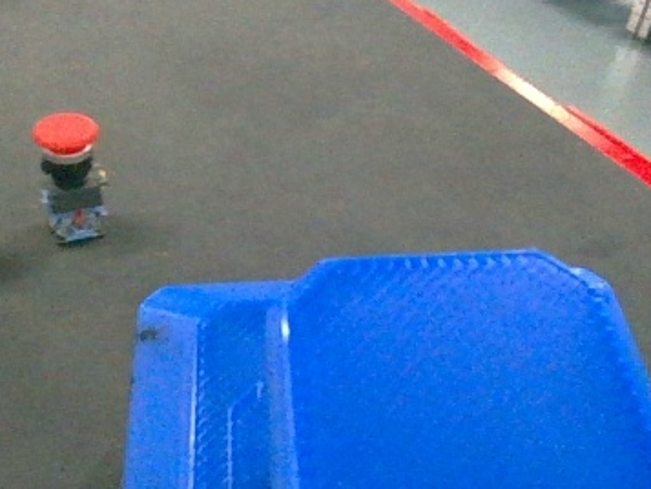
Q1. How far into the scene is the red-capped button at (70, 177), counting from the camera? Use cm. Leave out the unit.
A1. 44.5

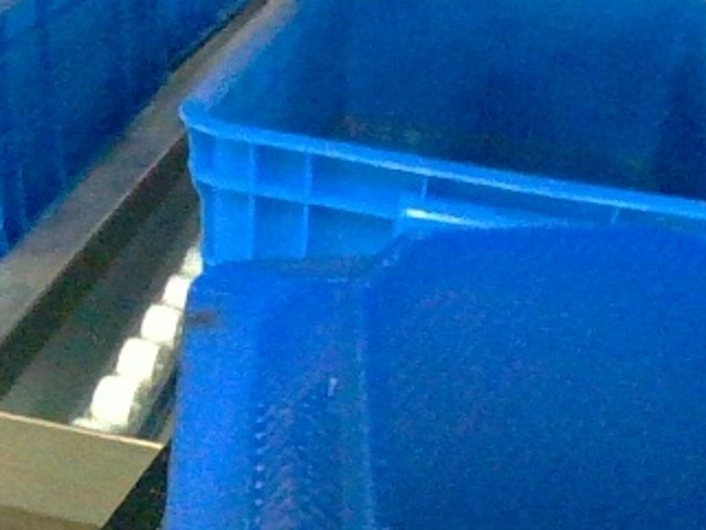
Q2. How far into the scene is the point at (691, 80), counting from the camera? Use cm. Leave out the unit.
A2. 69.6

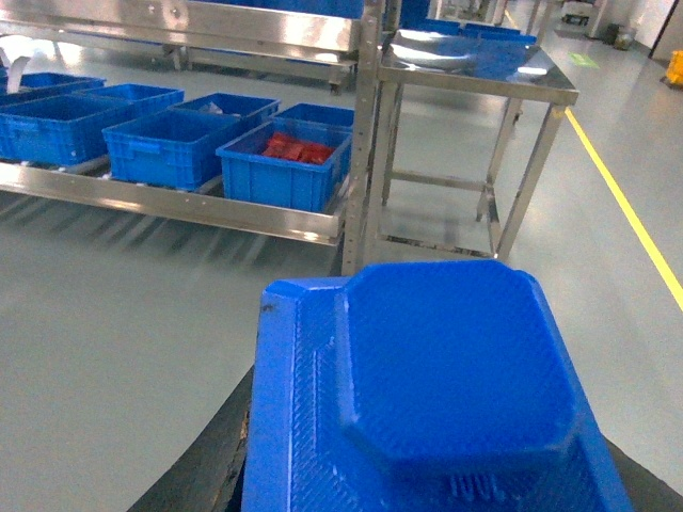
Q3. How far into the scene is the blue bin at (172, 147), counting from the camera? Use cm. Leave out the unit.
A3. 134.2

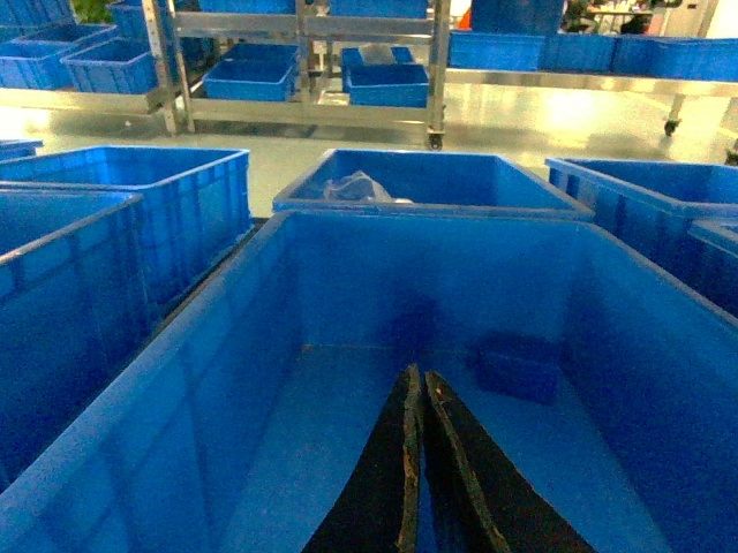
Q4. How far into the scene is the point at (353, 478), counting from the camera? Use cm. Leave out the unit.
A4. 7.0

